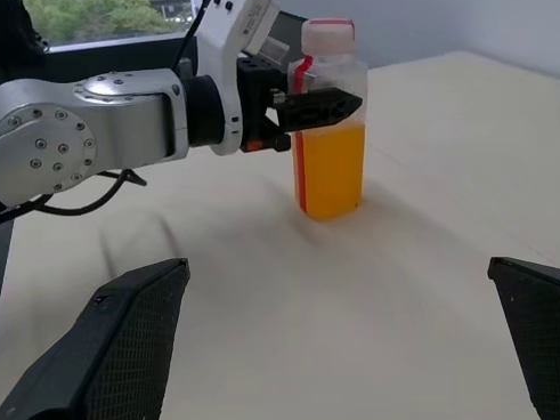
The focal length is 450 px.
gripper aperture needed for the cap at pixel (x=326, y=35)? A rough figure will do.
approximately 4 centimetres
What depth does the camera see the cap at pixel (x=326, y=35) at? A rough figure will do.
approximately 32 centimetres
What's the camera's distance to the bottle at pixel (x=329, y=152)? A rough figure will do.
approximately 37 centimetres
